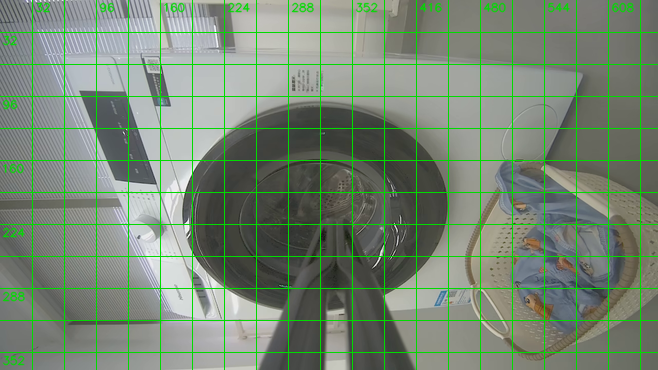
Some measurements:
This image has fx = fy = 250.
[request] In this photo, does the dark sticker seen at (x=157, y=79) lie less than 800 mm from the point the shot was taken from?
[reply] yep
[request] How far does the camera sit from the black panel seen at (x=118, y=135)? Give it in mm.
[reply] 378 mm
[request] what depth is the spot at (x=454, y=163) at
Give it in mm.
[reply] 447 mm
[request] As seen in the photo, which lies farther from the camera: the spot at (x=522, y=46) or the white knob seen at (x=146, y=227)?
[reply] the spot at (x=522, y=46)
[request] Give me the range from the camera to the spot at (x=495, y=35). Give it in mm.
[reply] 606 mm
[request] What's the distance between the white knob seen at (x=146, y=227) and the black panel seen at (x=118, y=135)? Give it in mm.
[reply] 173 mm
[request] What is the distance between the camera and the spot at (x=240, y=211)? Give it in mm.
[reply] 444 mm
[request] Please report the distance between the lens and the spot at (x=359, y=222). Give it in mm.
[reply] 545 mm
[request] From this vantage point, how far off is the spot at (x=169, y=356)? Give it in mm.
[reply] 1523 mm
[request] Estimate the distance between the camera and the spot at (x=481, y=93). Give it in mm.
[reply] 389 mm
